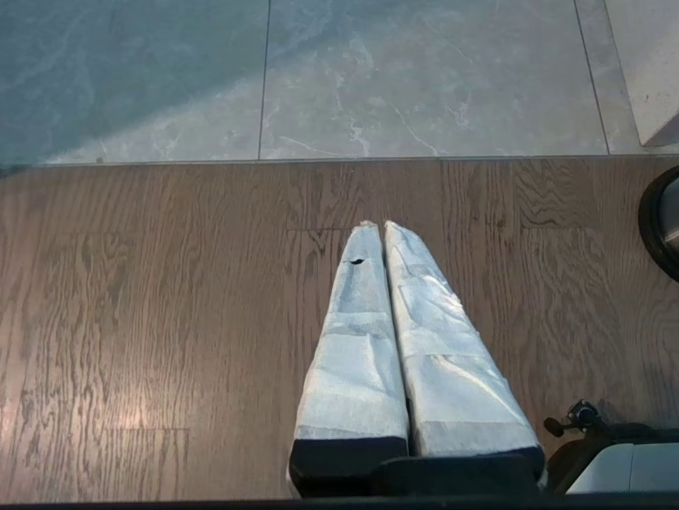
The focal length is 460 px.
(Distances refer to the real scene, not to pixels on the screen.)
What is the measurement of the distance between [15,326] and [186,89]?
508mm

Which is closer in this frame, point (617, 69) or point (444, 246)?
point (444, 246)

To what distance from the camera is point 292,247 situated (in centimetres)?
76.1

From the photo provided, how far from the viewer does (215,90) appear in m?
0.878

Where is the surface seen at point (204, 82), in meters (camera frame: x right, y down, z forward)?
(-0.260, -0.331, 0.886)

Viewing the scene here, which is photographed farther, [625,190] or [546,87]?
[546,87]

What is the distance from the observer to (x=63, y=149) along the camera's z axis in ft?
2.743

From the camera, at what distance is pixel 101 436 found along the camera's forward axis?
2.197 ft

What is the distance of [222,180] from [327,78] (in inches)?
11.22

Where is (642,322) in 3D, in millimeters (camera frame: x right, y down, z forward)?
(470, 105, 702)

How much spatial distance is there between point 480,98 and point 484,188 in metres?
0.188

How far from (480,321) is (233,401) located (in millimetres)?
398

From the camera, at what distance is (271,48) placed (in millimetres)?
911

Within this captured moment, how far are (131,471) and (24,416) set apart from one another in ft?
0.620

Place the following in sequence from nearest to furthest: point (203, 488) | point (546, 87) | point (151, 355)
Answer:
point (203, 488) → point (151, 355) → point (546, 87)

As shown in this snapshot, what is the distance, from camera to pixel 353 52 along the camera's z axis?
0.900m

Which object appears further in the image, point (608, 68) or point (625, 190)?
point (608, 68)

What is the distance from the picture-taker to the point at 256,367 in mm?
698

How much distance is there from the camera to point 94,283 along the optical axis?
2.449 ft

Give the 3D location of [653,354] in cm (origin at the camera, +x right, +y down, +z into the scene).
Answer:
(47.6, 15.1, 68.5)

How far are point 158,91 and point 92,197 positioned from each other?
9.57 inches

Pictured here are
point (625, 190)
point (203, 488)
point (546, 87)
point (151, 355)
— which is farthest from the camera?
point (546, 87)

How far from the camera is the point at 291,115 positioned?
33.58 inches
